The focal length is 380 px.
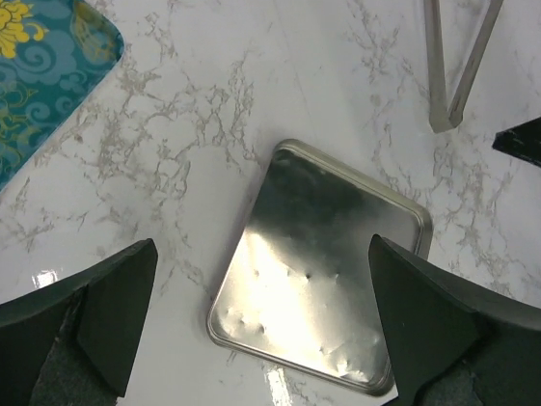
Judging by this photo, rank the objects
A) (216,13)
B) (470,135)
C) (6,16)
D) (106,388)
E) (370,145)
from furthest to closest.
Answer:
(470,135) → (370,145) → (216,13) → (6,16) → (106,388)

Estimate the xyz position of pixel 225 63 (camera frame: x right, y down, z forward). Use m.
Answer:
(-0.041, -0.126, 0.338)

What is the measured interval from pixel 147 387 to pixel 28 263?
0.13m

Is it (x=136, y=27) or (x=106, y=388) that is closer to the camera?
(x=106, y=388)

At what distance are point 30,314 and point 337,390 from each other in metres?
0.32

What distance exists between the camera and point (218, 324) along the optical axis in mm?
304

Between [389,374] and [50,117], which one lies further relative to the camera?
[389,374]

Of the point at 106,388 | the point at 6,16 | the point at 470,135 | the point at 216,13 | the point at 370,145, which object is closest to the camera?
the point at 106,388

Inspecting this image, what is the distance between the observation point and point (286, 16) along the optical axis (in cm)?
36.7

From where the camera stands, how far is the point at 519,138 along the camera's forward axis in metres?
0.27

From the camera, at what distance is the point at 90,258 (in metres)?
0.28

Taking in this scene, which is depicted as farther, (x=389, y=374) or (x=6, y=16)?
(x=389, y=374)

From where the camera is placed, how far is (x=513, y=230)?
436mm

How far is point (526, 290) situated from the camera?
0.43m

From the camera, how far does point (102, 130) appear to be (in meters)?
0.29

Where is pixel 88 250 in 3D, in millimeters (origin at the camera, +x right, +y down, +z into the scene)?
(-137, 35, 281)

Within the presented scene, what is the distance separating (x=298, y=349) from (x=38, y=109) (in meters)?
0.28

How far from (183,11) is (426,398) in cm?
34.1

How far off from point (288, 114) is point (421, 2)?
0.753ft

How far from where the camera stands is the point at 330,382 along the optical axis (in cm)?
33.4

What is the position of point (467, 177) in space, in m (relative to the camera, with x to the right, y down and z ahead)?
(0.219, -0.028, 0.421)

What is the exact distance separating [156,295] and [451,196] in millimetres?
318

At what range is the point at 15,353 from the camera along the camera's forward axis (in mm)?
65
